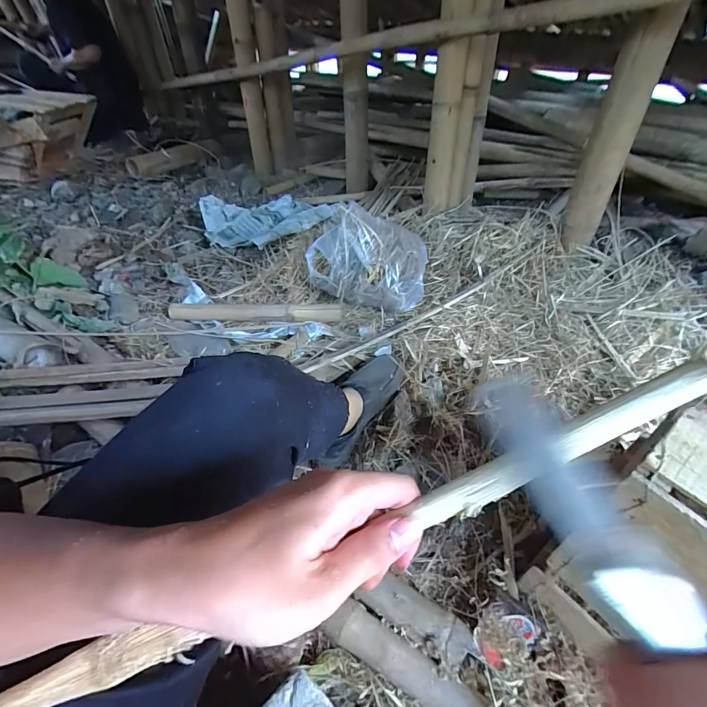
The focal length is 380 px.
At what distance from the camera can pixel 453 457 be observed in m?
0.709

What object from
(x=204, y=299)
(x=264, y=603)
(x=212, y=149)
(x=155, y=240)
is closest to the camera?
(x=264, y=603)

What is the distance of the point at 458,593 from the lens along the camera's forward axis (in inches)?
22.42

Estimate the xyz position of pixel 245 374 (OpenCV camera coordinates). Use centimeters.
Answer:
(-8.6, 1.6, 30.7)

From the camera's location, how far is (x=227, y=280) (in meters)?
1.156

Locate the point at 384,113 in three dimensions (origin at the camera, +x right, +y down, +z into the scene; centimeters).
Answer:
(17.9, -139.3, 222.6)

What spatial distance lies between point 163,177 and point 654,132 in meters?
1.960

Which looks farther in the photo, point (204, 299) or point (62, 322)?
point (204, 299)

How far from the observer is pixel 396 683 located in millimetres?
462

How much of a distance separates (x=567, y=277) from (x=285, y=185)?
123.1 centimetres

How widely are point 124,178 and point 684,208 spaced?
234.0 centimetres

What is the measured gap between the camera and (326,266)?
3.274 feet

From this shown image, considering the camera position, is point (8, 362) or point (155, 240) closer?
point (8, 362)

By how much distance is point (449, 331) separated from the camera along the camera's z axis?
895mm

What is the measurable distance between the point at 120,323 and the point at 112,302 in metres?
0.076

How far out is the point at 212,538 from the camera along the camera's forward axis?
17.6 cm

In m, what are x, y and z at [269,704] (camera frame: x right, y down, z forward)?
(-0.085, 0.357, 0.390)

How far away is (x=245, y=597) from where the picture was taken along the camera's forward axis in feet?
0.531

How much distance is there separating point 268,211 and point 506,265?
2.826 ft

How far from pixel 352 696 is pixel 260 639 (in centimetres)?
43.3

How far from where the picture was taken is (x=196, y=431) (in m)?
0.281

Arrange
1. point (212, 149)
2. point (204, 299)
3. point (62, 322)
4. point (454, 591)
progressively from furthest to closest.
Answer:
point (212, 149) > point (204, 299) > point (62, 322) > point (454, 591)

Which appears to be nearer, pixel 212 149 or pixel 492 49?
pixel 492 49
